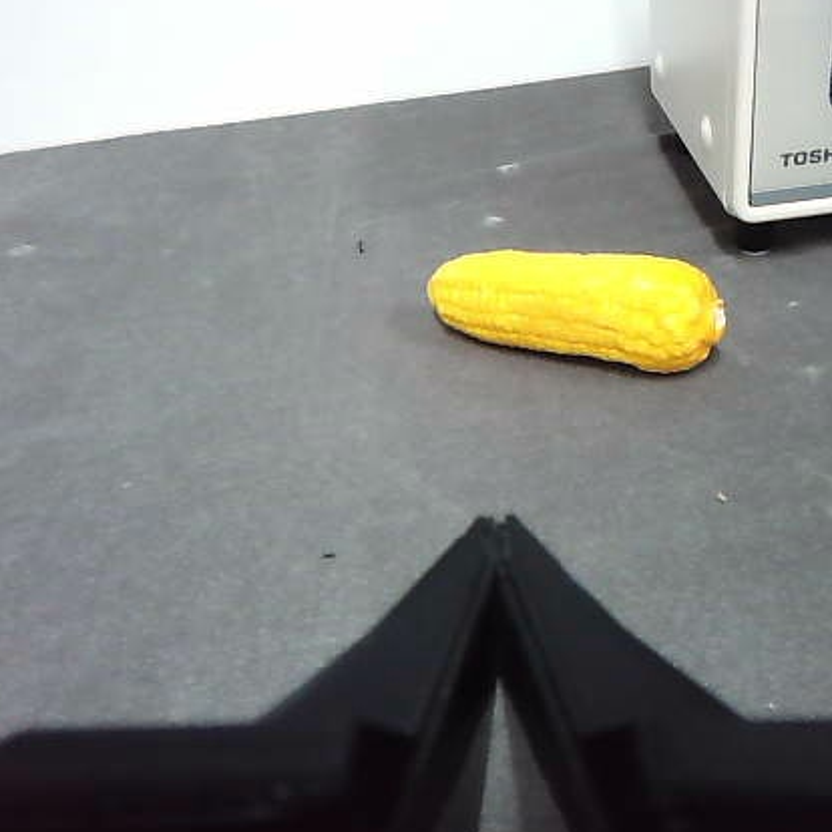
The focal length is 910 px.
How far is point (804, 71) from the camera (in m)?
0.385
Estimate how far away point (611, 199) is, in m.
0.530
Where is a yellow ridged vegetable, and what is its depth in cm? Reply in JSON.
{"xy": [648, 312], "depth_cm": 35.3}
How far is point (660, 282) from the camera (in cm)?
35.5
